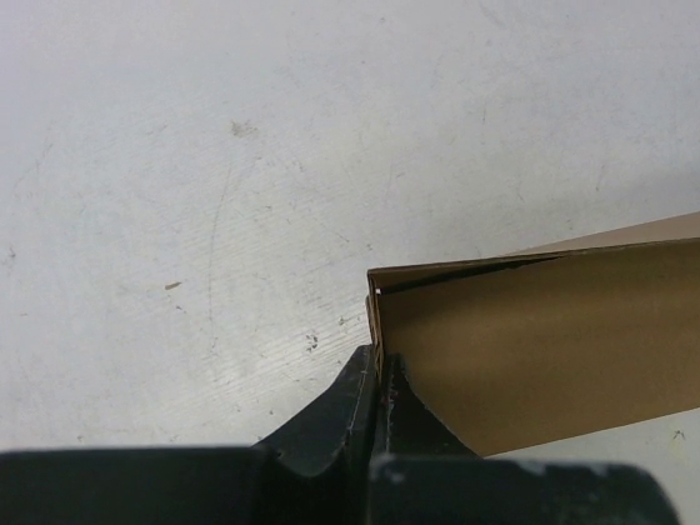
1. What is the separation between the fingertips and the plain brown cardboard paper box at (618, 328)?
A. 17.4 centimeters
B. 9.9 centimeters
B.
